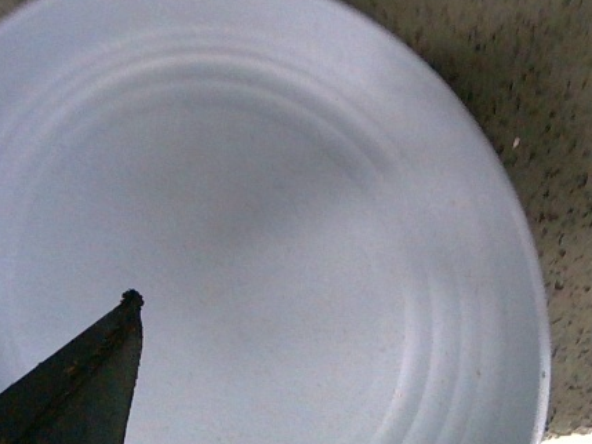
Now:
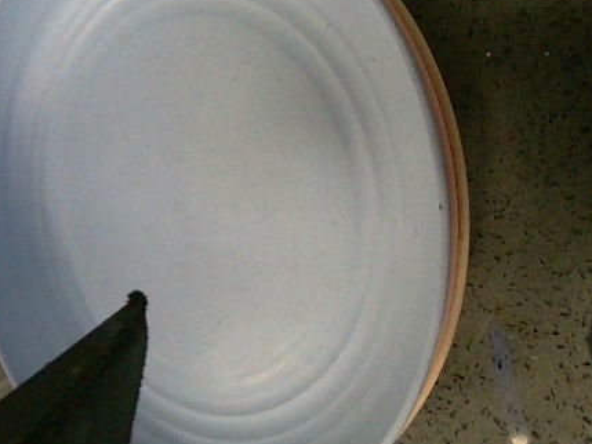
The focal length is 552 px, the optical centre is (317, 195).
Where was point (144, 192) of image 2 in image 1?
out of view
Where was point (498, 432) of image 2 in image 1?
out of view
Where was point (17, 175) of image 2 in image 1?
out of view
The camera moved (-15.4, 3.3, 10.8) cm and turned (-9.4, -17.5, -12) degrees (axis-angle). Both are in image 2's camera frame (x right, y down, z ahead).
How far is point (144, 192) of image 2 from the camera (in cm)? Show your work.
In image 1: out of view, so can't triangulate
Estimated depth ≈ 21.4 cm
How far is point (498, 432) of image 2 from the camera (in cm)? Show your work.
In image 1: out of view, so can't triangulate
Estimated depth ≈ 17.7 cm
